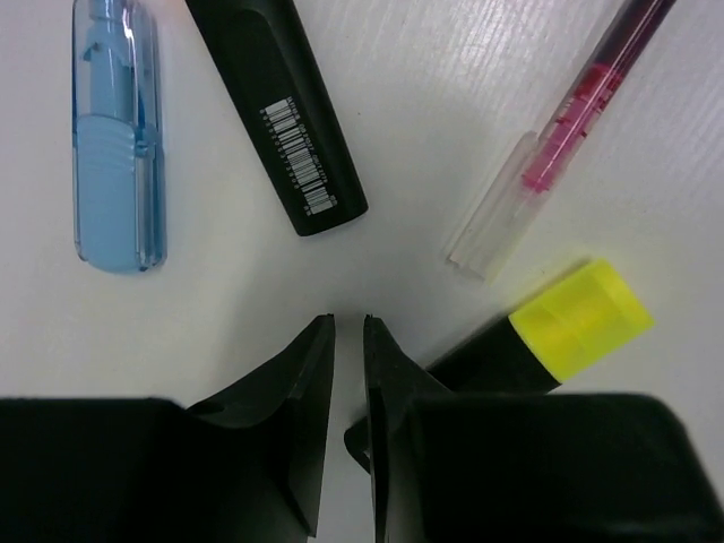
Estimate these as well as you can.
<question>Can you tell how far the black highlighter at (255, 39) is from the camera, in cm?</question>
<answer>About 11.3 cm.</answer>
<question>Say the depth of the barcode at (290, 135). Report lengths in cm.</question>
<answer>About 12.2 cm.</answer>
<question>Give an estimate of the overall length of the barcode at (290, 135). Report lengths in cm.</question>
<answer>About 3.2 cm.</answer>
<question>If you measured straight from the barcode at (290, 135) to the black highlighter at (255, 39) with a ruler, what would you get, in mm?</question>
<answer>About 25 mm.</answer>
